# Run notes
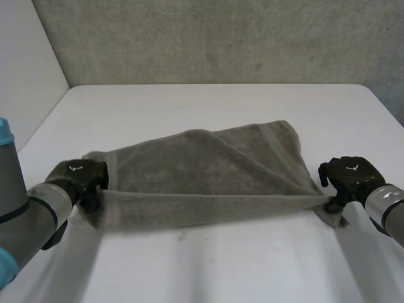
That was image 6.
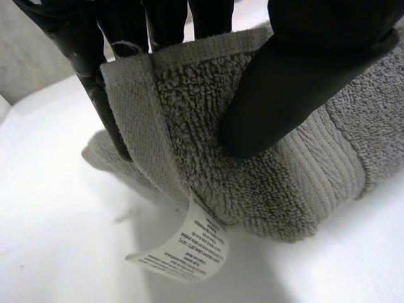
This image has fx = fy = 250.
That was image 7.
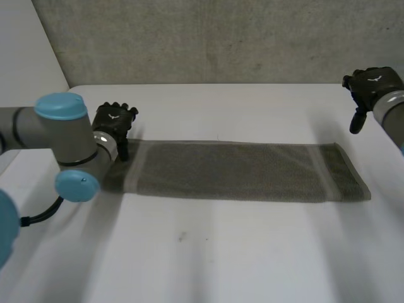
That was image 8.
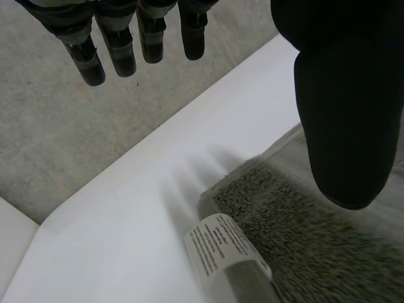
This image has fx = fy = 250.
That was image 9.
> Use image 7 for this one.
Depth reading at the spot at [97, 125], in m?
0.437
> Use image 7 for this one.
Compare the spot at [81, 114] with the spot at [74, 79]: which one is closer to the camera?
spot at [81, 114]
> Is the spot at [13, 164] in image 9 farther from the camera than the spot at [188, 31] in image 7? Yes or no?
no
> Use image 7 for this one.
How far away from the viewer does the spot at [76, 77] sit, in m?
0.637
